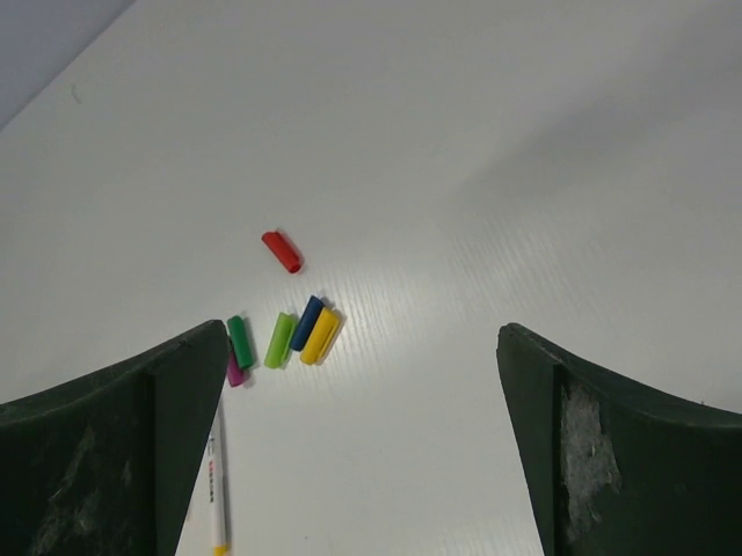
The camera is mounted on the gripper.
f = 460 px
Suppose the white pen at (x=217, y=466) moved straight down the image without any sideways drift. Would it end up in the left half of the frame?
yes
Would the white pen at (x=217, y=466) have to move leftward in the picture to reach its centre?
no
